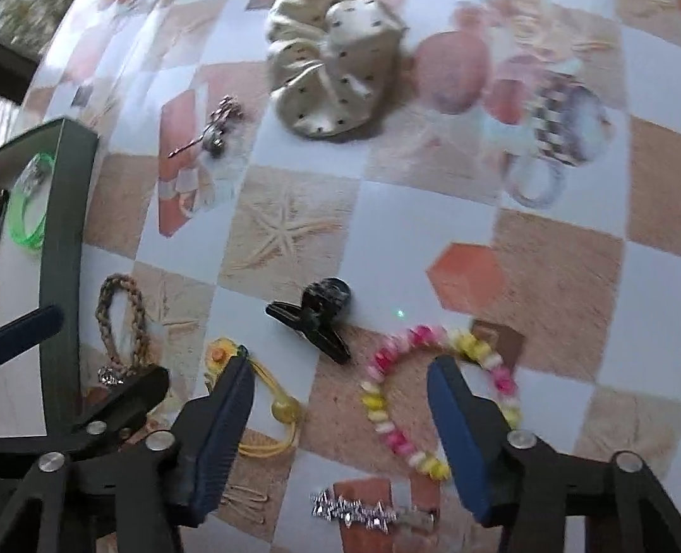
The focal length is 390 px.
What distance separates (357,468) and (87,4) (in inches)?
19.31

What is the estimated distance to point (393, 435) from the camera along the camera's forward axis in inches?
6.30

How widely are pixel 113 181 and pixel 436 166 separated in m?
0.21

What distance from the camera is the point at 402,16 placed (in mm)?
181

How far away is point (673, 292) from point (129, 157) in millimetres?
325

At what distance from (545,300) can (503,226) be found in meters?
0.04

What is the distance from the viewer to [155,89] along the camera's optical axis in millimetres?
226

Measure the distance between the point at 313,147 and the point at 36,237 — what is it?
8.82 inches

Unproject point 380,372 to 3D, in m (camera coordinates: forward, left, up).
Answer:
(0.164, -0.017, -0.042)

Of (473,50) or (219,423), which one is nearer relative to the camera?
(219,423)

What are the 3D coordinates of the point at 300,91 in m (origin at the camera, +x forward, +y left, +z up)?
(0.175, 0.020, 0.090)

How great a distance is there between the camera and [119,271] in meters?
0.22

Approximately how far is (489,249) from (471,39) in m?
0.11

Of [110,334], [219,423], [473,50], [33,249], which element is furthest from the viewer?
[33,249]

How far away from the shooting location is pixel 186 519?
0.06 metres

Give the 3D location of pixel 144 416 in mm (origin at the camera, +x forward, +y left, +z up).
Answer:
(135, 79, -57)

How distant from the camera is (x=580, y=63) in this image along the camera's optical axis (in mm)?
152

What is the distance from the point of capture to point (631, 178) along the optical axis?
142 millimetres

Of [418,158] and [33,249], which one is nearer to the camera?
[418,158]

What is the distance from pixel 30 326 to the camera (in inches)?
6.47

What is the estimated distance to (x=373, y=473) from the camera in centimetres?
16.6

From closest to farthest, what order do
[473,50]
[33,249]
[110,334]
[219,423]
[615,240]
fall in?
[219,423] < [615,240] < [473,50] < [110,334] < [33,249]

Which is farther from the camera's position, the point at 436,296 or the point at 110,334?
the point at 110,334
